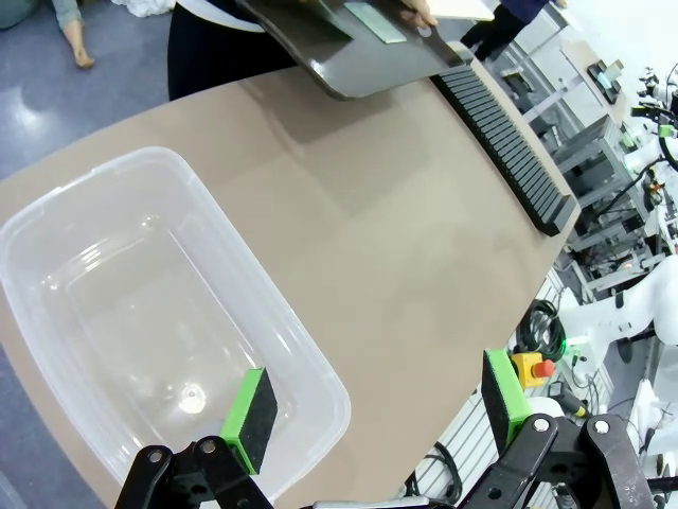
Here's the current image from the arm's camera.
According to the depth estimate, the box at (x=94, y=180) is 30 cm from the camera.
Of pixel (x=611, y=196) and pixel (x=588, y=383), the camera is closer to pixel (x=588, y=383).
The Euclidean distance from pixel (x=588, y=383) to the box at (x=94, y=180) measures 117 cm.
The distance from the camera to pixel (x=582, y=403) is 85 cm.
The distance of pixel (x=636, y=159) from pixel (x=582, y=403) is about 184 cm.
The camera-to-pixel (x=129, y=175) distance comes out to 33 cm.
